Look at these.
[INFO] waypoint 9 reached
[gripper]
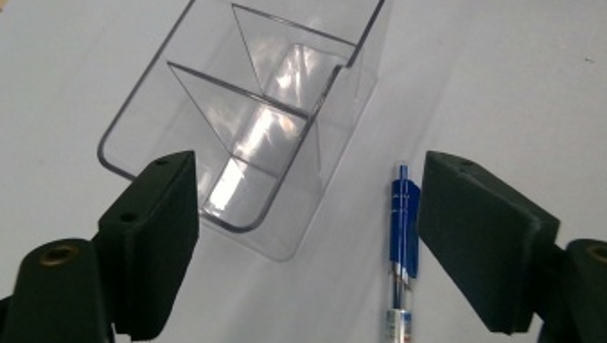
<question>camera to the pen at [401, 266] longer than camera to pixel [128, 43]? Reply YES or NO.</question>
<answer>NO</answer>
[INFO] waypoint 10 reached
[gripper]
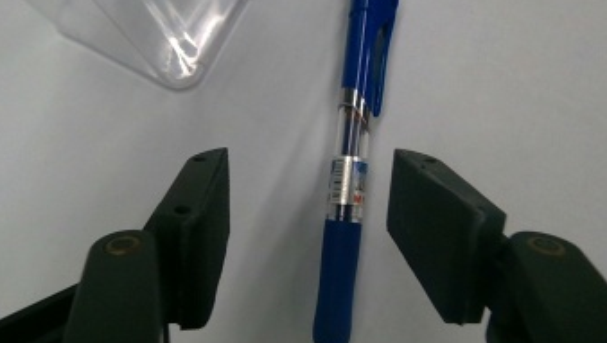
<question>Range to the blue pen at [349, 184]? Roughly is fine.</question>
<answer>5 inches</answer>
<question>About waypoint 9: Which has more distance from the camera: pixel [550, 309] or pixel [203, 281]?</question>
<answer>pixel [203, 281]</answer>
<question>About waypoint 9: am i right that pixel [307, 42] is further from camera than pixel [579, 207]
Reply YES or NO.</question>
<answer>YES</answer>
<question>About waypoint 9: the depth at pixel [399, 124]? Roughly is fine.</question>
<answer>9 inches</answer>
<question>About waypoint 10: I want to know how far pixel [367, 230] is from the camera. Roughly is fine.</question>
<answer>5 inches</answer>
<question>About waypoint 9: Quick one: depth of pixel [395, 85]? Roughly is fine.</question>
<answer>9 inches</answer>
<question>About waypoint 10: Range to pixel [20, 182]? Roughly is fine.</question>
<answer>5 inches</answer>
